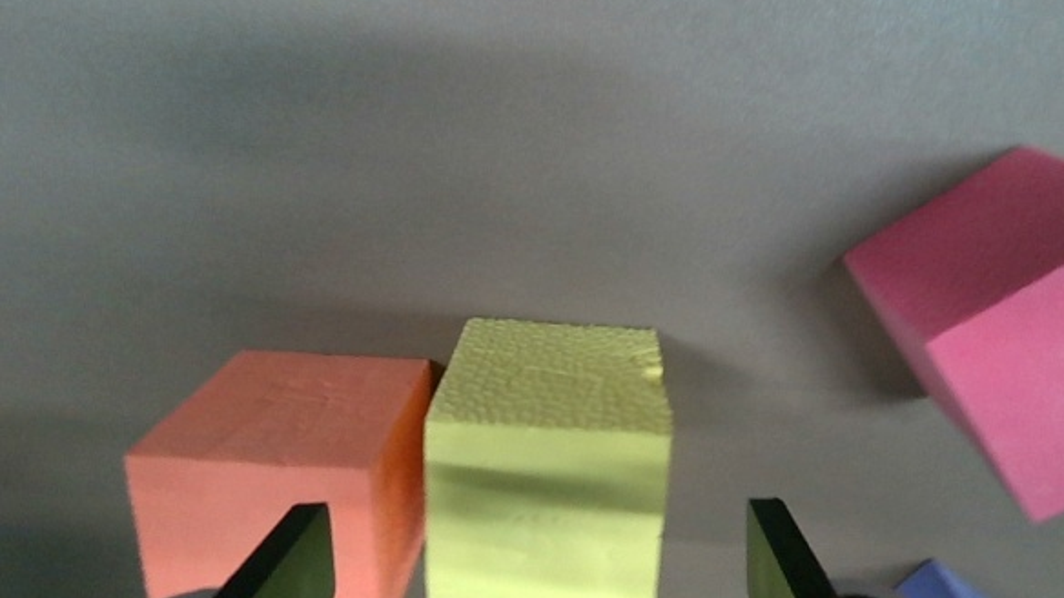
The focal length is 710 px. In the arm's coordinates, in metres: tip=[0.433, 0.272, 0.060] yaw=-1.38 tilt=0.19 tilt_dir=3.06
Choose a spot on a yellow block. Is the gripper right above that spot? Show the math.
Yellow block: at (547, 496)
Spot straight below the gripper: (542, 500)
Error right in the image ≈ 0.001 m
Error up in the image ≈ 0.001 m
Image right, in the arm's axes = (cos(yaw), sin(yaw)) = (cos(-1.38), sin(-1.38)) = (0.190, -0.982)
Image up, in the arm's axes = (-sin(yaw), cos(yaw)) = (0.982, 0.190)
Move = error right × image right + error up × image up = 0.001 × (0.190, -0.982) + 0.001 × (0.982, 0.190) = (0.001, -0.001) m
Target = tip + move = (0.433, 0.272) + (0.001, -0.001) = (0.434, 0.271) m
Length of the move = √(0.001² + (-0.001)²) = 0.001 m
Lined up (within 0.02 m)? 0.001 < 0.02, so yes
